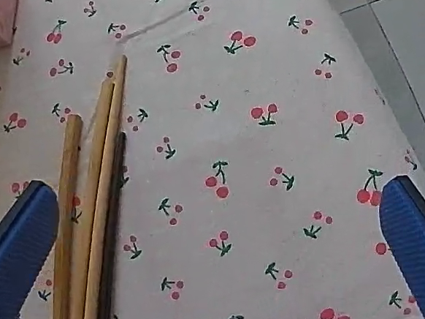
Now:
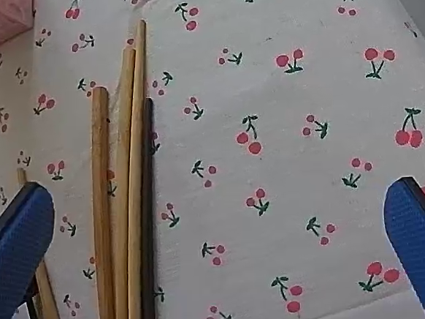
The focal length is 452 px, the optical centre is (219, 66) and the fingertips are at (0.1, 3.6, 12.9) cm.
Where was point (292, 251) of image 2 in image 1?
[249, 292]
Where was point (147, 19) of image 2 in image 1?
[128, 55]
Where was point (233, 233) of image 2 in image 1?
[193, 271]
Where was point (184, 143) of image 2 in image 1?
[153, 179]
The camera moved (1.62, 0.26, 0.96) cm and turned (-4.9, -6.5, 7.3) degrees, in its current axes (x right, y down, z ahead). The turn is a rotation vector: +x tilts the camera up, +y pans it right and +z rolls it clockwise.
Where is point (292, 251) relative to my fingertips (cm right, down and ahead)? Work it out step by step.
In image 1: (249, 292)
Lens distortion: large, but it has little effect on this depth
Corrected for the turn = (249, 292) rotated by (4.9, 6.5, -7.3) degrees = (325, 240)
Shift in x = 325 - 292 = 33 px
Pixels from centre = 325 - 219 = 106 px
Depth = (focal length · move right - pixels from centre · move ahead) / shift = (452 · 1.62 - 106 · 0.96) / 33 = (732.24 - 101.76) / 33 = 630.48 / 33 = 19.1 cm
Right of the camera ≈ 3.3 cm
Down from the camera ≈ 8.3 cm
From the fingertips = (right, down, depth) - fingertips = (3.3, 8.3, 19.1) - (0.1, 3.6, 12.9) = (3.2, 4.7, 6.2) cm
Between the fingers? no
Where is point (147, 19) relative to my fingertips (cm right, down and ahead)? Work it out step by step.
In image 1: (128, 55)
Lens distortion: small
Corrected for the turn = (128, 55) rotated by (4.9, 6.5, -7.3) degrees = (177, 25)
Shift in x = 177 - 147 = 30 px
Pixels from centre = 177 - 219 = -42 px
Depth = (focal length · move right - pixels from centre · move ahead) / shift = (452 · 1.62 - (-42) · 0.96) / 30 = (732.24 - (-40.32)) / 30 = 772.56 / 30 = 25.8 cm
Right of the camera = (x - centre x) · depth / focal length = (147 - 219) · 25.8 / 452 = -4.1 cm
Down from the camera = (y - centre y) · depth / focal length = (19 - 66) · 25.8 / 452 = -2.7 cm
From the fingertips = (right, down, depth) - fingertips = (-4.1, -2.7, 25.8) - (0.1, 3.6, 12.9) = (-4.2, -6.3, 12.9) cm
Between the fingers? no
